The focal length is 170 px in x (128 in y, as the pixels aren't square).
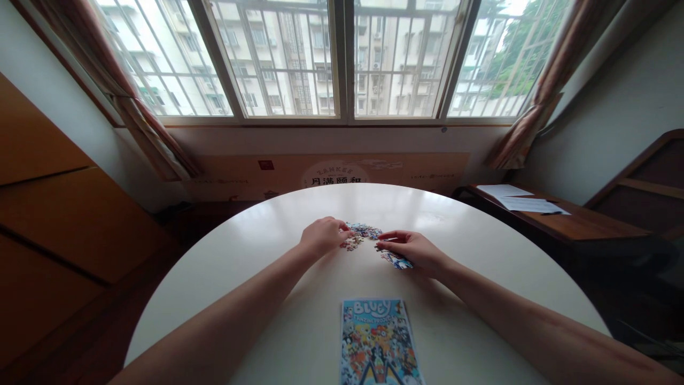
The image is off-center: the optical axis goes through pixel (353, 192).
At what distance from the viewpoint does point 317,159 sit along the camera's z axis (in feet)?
4.50

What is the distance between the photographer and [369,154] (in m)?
1.40

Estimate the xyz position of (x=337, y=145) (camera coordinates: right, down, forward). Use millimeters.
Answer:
(-125, -482, 1308)

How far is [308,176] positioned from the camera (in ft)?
4.77

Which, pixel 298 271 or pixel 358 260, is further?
pixel 358 260

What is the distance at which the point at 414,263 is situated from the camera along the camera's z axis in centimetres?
29.4

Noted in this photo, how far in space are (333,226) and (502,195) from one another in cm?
139.7

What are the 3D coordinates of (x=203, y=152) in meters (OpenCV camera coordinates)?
(-1.143, -0.407, 1.292)

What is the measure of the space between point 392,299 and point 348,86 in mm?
1427

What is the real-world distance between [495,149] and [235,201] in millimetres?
2374

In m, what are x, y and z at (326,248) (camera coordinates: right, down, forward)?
(-0.051, 0.135, 0.314)

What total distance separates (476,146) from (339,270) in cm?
173.8

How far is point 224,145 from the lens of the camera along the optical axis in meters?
1.26

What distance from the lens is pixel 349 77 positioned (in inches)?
42.44

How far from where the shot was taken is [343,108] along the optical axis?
1186 mm

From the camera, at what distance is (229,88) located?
41.08 inches

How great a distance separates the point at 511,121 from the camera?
1348 millimetres

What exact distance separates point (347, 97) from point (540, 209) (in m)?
1.54

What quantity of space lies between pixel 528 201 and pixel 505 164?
49.0cm
